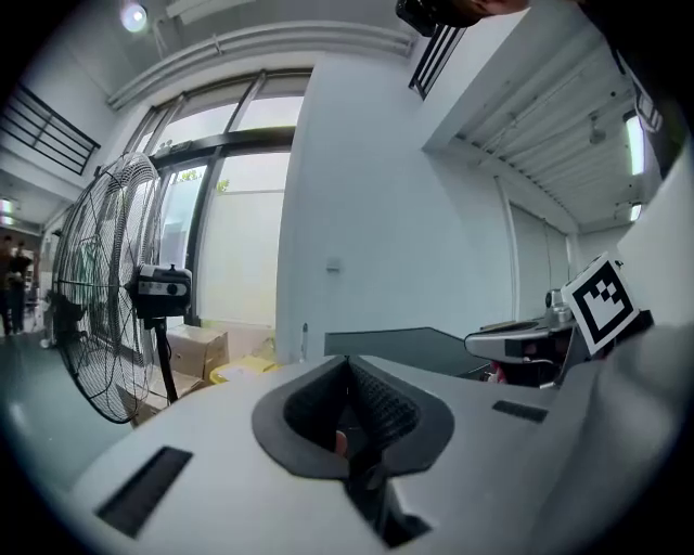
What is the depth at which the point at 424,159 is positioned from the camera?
140.6 cm

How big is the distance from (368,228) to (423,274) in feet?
1.970

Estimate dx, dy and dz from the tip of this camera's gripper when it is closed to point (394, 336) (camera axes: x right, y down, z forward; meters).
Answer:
(0.237, 0.269, 0.704)

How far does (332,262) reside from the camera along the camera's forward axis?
3.946 feet

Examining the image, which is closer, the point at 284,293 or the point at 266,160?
the point at 284,293

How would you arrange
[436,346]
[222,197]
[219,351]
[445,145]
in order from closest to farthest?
[436,346] → [219,351] → [445,145] → [222,197]

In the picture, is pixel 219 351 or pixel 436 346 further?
pixel 219 351

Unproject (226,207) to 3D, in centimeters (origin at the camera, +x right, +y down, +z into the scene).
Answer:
(-130.3, -72.9, 145.8)

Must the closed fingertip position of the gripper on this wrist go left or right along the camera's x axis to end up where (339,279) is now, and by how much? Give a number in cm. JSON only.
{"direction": "left", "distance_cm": 6.3}

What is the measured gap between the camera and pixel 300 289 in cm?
115.6

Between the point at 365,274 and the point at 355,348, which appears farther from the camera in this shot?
the point at 365,274

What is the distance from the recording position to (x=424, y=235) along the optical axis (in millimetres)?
1332

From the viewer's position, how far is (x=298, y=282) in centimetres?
115.8

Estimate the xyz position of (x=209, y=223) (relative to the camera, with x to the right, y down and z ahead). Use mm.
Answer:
(-1481, -556, 1424)

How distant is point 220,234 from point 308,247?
3.517 ft

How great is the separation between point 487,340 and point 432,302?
1280 millimetres

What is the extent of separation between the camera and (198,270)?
1.368 meters

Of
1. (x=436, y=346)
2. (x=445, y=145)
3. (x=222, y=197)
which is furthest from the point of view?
(x=222, y=197)

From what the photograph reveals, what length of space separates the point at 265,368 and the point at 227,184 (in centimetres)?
191.4

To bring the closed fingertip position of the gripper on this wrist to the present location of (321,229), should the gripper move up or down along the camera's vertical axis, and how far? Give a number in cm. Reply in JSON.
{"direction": "up", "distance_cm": 40.4}

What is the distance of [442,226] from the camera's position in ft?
4.504

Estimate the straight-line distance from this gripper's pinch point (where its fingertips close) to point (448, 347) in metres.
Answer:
0.693

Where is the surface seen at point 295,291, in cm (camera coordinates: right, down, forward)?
(-37.4, 11.4, 115.0)

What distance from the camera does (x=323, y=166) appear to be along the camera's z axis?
1.256 m

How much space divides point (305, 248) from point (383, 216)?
68.0 cm

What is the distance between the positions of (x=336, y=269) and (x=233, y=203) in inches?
54.16

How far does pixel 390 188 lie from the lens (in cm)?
132.2
